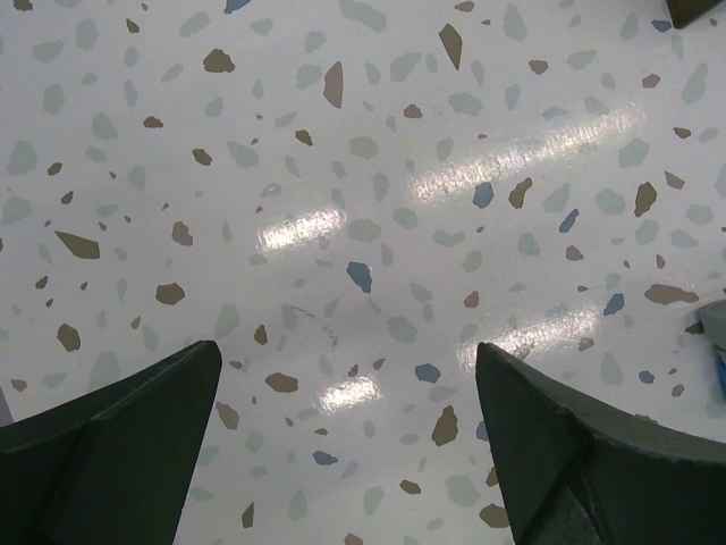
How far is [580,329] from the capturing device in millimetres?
269

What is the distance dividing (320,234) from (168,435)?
18.0 centimetres

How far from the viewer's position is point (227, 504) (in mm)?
290

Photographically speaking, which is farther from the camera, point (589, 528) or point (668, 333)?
point (668, 333)

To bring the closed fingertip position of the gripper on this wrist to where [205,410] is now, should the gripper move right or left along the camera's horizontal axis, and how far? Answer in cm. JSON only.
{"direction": "left", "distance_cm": 4.2}

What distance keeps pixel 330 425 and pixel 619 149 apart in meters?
0.245

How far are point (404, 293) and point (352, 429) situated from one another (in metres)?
0.093

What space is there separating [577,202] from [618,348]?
9.2 cm

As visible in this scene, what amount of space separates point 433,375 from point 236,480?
0.484 feet

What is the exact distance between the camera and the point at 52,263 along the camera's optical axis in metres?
0.286

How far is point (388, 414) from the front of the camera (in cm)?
28.0

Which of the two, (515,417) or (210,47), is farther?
(210,47)

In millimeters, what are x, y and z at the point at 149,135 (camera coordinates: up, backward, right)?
(88, -277, -139)

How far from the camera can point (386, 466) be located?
0.282m

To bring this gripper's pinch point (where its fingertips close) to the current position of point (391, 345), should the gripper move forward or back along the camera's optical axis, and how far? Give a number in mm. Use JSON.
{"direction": "forward", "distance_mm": 128}

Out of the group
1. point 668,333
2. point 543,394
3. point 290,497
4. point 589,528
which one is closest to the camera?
point 589,528

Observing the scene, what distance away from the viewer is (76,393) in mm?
291

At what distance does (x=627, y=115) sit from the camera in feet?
0.851

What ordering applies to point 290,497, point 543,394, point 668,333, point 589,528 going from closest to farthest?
1. point 589,528
2. point 543,394
3. point 668,333
4. point 290,497

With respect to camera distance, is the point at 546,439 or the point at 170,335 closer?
the point at 546,439

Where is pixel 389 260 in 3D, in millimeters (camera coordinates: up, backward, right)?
(10, -273, 12)

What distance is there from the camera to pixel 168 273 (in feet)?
0.925

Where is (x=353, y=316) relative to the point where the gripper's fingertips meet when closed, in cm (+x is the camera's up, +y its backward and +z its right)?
(-0.1, -12.9, -0.2)

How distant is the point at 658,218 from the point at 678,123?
0.186 feet

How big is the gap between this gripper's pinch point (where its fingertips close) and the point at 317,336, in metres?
0.134

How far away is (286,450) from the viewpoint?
28.5 centimetres

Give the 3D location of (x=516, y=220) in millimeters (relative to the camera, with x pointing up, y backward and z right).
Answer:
(33, -267, 89)
